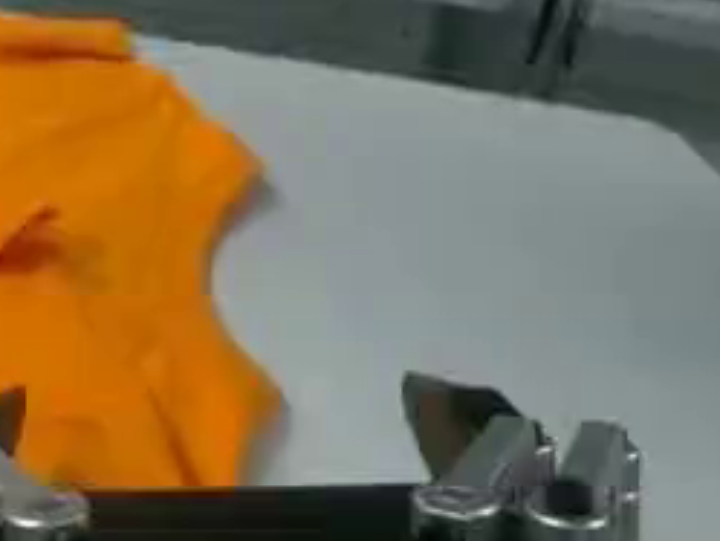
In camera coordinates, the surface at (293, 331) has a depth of 33.0 cm.
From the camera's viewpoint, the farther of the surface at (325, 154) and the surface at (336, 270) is the surface at (325, 154).
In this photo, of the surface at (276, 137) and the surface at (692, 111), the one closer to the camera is the surface at (276, 137).
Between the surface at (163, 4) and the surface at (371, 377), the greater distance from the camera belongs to the surface at (163, 4).
